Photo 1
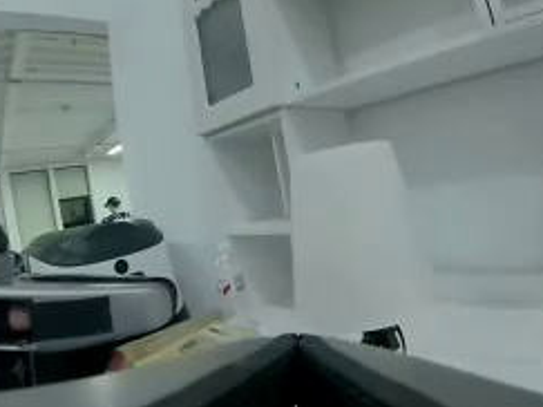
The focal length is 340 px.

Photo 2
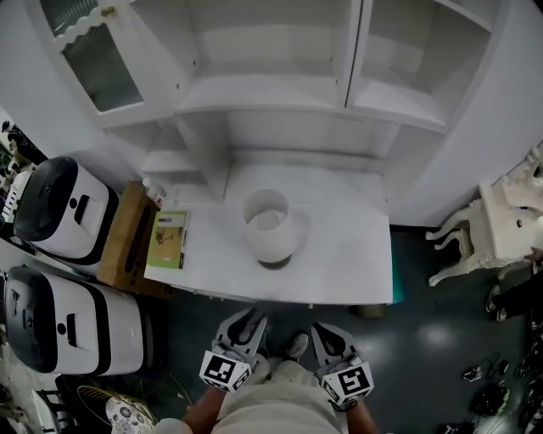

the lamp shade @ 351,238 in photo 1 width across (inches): 4.8
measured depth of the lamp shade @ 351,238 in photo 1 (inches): 12.2
